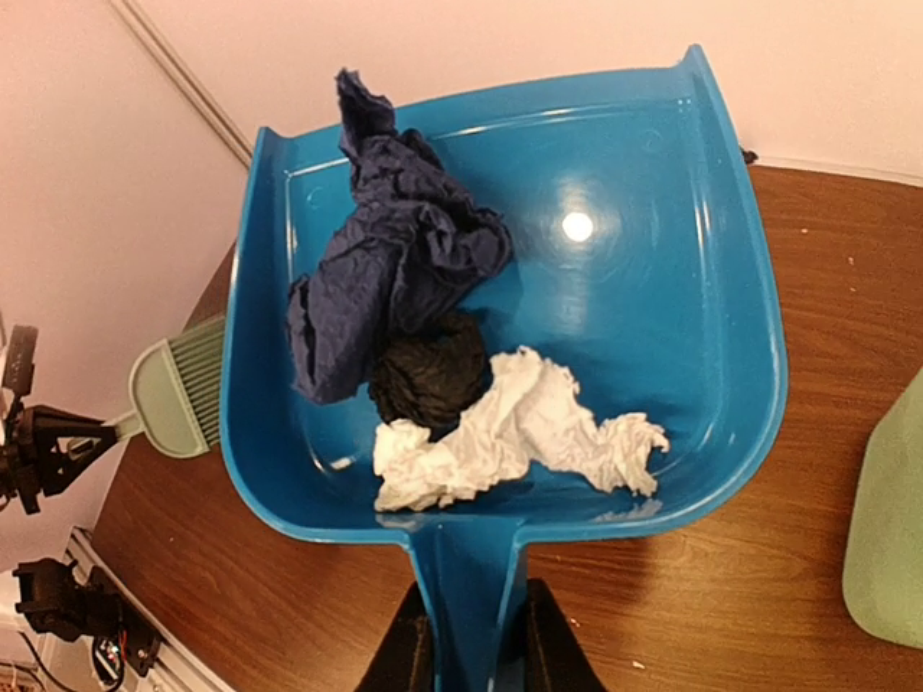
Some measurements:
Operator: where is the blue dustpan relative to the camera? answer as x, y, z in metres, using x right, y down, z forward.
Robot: (0.049, -0.015, 0.099)
